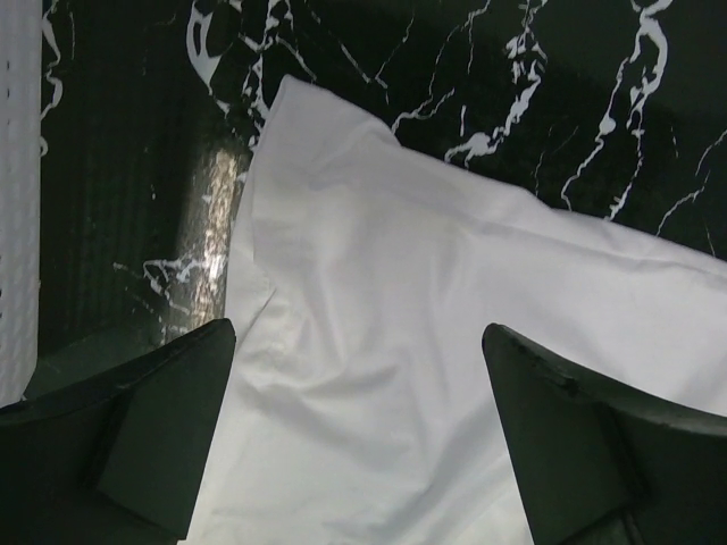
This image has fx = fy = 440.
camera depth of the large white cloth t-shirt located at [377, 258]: 20.4 centimetres
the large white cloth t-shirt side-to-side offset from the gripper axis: 0.7 centimetres to the right
